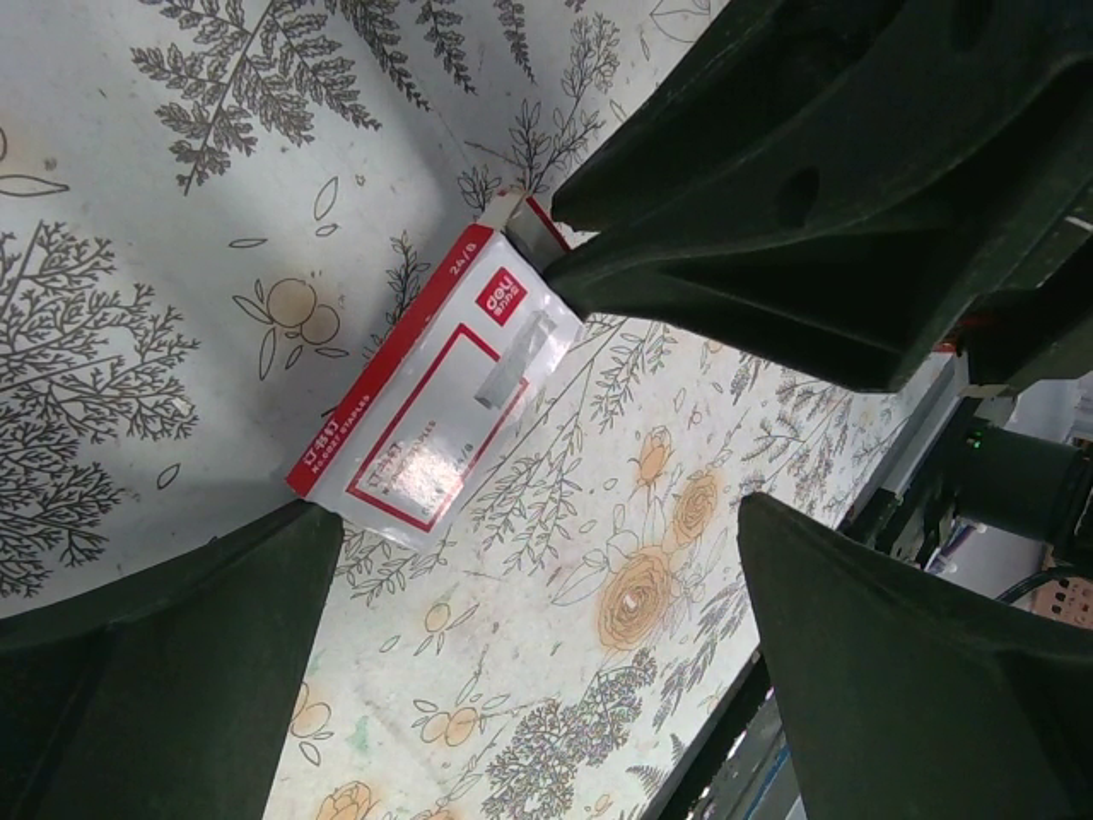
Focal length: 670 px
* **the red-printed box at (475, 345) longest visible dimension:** 3.1 in
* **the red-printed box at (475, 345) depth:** 5.7 in
